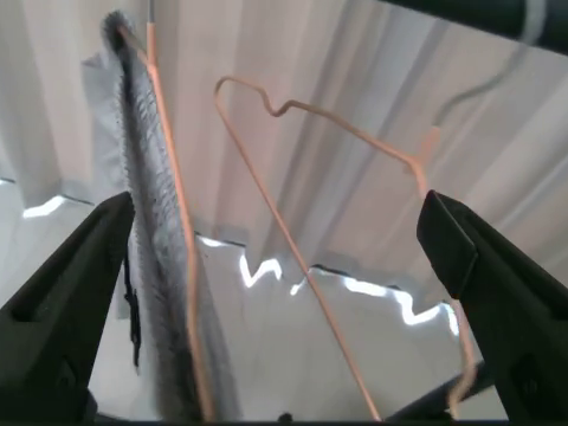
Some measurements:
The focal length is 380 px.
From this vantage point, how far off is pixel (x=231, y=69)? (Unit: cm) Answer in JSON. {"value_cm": 91.2}
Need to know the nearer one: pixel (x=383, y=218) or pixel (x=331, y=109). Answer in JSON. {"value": "pixel (x=331, y=109)"}
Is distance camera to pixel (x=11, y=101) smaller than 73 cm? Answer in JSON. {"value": false}
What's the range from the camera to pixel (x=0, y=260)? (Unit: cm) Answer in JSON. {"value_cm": 113.6}
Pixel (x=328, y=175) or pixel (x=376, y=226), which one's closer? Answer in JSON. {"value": "pixel (x=328, y=175)"}
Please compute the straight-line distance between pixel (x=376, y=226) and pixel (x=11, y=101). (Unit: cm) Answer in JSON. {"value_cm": 113.3}
